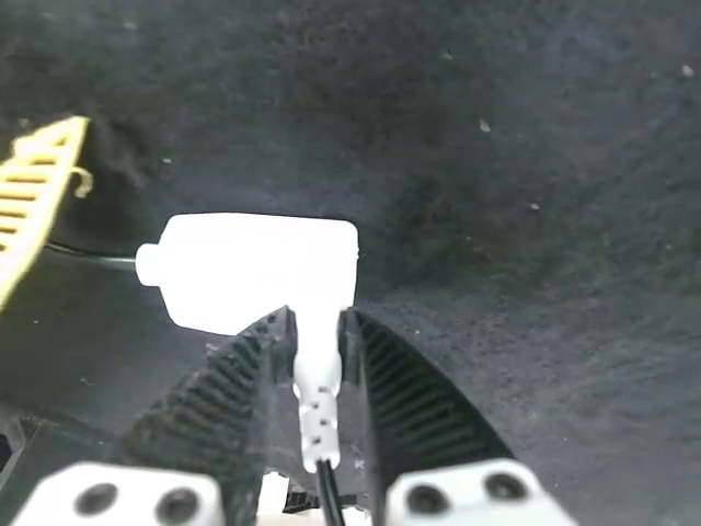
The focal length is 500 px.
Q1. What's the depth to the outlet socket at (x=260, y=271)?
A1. Approx. 12.8 cm.

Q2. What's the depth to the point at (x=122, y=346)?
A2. Approx. 18.0 cm.

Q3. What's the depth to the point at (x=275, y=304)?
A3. Approx. 13.3 cm.

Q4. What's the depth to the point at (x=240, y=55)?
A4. Approx. 9.8 cm.

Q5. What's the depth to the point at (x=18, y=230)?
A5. Approx. 9.8 cm.

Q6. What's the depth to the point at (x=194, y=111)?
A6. Approx. 10.9 cm.

